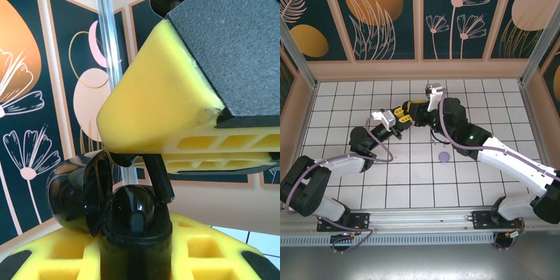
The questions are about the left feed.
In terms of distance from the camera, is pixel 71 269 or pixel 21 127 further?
pixel 21 127

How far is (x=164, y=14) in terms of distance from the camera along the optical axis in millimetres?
142

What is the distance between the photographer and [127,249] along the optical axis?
0.214 ft

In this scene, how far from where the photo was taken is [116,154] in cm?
7.7

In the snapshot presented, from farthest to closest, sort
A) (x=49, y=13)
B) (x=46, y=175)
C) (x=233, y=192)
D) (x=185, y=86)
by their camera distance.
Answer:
1. (x=233, y=192)
2. (x=49, y=13)
3. (x=46, y=175)
4. (x=185, y=86)

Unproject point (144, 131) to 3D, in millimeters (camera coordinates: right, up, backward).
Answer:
(1, 2, -65)

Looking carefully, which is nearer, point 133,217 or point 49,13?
point 133,217

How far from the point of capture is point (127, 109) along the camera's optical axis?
6.9cm

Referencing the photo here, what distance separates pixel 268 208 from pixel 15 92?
0.739 m

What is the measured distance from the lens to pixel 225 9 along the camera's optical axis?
0.064m

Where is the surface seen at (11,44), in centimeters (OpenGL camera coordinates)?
(-30.6, 22.8, -53.8)

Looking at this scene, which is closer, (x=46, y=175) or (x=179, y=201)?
(x=46, y=175)

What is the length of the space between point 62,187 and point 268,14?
80 millimetres

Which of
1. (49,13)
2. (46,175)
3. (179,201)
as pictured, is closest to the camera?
(46,175)

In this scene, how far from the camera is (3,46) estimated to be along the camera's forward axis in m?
0.520

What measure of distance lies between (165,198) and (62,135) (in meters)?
0.620

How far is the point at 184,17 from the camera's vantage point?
0.063 m

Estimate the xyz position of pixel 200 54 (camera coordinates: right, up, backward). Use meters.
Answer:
(0.016, 0.022, -0.059)

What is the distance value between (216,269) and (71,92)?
68.8 cm

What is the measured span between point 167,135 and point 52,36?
2.277 feet

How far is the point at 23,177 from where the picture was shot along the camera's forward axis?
21.40 inches

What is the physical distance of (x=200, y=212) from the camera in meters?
0.768
